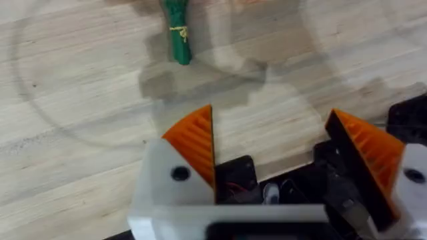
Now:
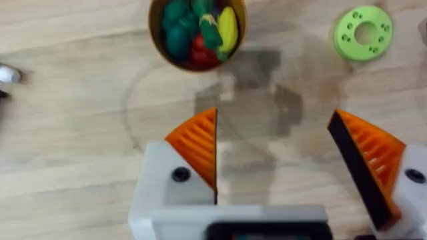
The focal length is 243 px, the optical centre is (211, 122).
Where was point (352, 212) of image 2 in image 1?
[308, 119]
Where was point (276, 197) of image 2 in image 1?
[233, 115]
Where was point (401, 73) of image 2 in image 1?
out of view
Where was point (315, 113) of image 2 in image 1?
[273, 9]
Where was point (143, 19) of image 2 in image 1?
out of view
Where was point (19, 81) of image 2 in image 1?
out of view
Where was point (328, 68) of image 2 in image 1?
out of view
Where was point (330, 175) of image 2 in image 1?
[288, 83]
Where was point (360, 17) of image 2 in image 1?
out of view
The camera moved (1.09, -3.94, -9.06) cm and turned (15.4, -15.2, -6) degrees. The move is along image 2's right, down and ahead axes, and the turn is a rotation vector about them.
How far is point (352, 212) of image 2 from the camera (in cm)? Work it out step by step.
Same point in image 1: (308, 119)
Lens distortion: small
With the camera's turn undone = (308, 119) rotated by (-15.4, 15.2, 6) degrees = (397, 208)
Shift in x = 397 − 352 = 45 px
Pixels from centre = 397 − 211 = 186 px
Depth = (focal length × move right − pixels from centre × move ahead) ÷ shift = (243 × 1.09 − 186 × (-9.06)) ÷ 45 = (264.87 − (-1685.16)) ÷ 45 = 1950.03 ÷ 45 = 43.3 cm
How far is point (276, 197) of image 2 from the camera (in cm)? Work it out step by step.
Same point in image 1: (233, 115)
Lens distortion: small
With the camera's turn undone = (233, 115) rotated by (-15.4, 15.2, 6) degrees = (300, 190)
Shift in x = 300 − 276 = 24 px
Pixels from centre = 300 − 211 = 89 px
Depth = (focal length × move right − pixels from centre × move ahead) ÷ shift = (243 × 1.09 − 89 × (-9.06)) ÷ 24 = (264.87 − (-806.34)) ÷ 24 = 1071.21 ÷ 24 = 44.6 cm
